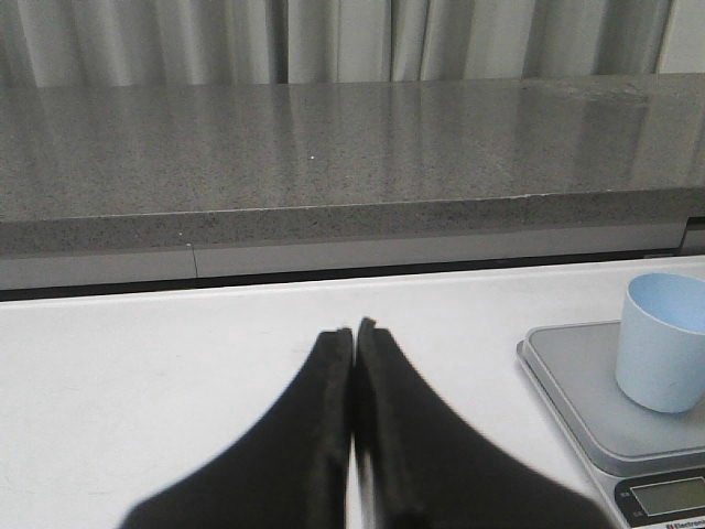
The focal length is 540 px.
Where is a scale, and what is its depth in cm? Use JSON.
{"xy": [642, 456], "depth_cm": 36.8}
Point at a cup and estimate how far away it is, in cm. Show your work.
Pixel: (659, 374)
Opposite edges: (660, 273), (660, 411)
Size in pixels = 411 − 273 = 138 px
Real size ≈ 10.0 cm
Depth = focal length × real size / size in pixels = 540 × 10.0 / 138 = 39.1 cm
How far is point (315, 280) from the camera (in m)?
0.63
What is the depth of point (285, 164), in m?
0.69
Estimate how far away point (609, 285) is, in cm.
61.8
